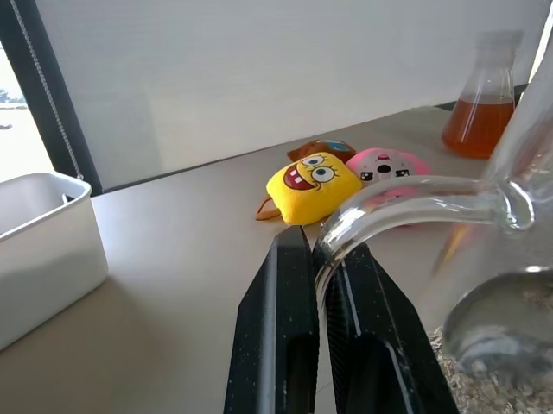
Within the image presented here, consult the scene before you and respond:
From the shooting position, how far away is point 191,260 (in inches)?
13.24

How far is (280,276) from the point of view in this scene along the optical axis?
6.9 centimetres

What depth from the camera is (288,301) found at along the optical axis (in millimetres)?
64

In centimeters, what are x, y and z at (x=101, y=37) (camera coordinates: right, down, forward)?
(-28.0, -27.7, 54.1)

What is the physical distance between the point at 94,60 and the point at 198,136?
213 mm

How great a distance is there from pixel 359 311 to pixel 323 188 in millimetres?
294

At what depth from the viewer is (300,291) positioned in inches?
2.60

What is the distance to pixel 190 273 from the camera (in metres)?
0.318

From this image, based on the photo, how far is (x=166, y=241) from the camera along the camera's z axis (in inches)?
14.46

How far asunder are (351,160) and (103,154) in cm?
44.5

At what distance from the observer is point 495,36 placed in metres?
0.435

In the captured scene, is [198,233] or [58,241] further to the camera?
[198,233]

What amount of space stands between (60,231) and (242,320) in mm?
238

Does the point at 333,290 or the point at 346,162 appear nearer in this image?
the point at 333,290

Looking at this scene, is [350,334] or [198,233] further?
[198,233]

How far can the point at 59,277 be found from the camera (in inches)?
10.27

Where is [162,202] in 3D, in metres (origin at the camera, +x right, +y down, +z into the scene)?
(-0.149, -0.010, 0.448)

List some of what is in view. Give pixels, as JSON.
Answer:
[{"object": "glass mug", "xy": [509, 284]}]
